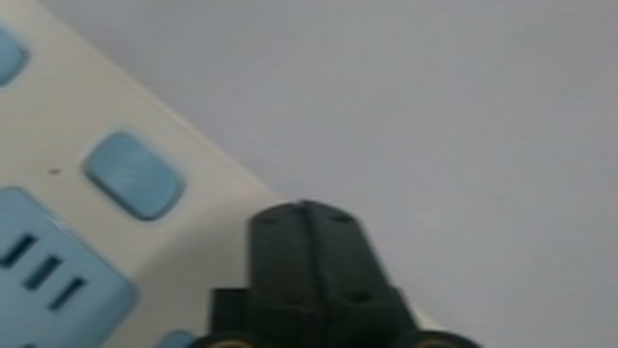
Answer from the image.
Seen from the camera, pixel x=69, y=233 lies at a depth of eleven centimetres.
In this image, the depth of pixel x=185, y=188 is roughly twelve centimetres.
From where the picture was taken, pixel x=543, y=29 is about eighteen centimetres away.
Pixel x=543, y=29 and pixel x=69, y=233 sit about fourteen centimetres from each other.
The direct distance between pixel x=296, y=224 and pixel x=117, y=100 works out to five centimetres.
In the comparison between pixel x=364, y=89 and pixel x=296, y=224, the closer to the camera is pixel x=296, y=224.
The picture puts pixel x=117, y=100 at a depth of twelve centimetres.
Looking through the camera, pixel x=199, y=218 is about twelve centimetres away.
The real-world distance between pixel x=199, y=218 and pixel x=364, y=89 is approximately seven centimetres.
